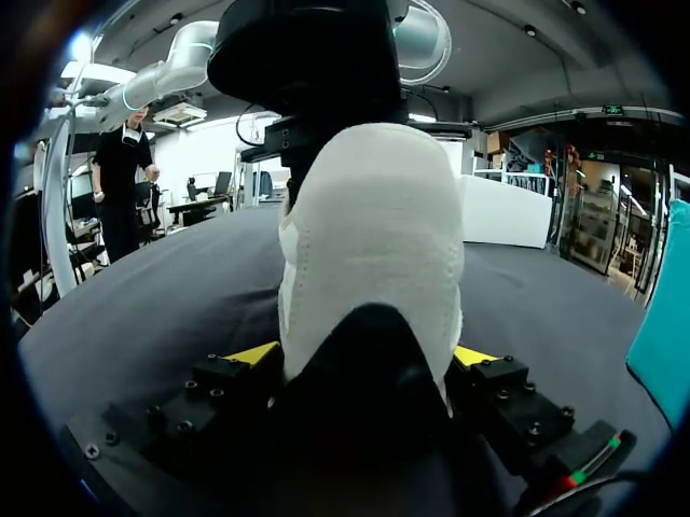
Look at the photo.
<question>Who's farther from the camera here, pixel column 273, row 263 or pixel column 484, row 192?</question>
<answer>Pixel column 484, row 192.</answer>
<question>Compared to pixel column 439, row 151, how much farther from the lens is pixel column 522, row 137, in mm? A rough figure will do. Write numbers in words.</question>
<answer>Two thousand two hundred seventy-five millimetres.</answer>
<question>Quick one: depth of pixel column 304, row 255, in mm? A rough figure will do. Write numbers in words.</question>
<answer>Seventy-five millimetres.</answer>
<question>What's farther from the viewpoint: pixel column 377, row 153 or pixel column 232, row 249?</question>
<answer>Pixel column 232, row 249.</answer>
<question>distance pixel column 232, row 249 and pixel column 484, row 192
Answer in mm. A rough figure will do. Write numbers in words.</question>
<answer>Four hundred eighty-six millimetres.</answer>
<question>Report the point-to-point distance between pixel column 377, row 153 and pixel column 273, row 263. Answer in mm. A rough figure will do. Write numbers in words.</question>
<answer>Two hundred thirty-two millimetres.</answer>
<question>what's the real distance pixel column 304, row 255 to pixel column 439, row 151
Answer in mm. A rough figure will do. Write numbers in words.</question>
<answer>Sixty-three millimetres.</answer>
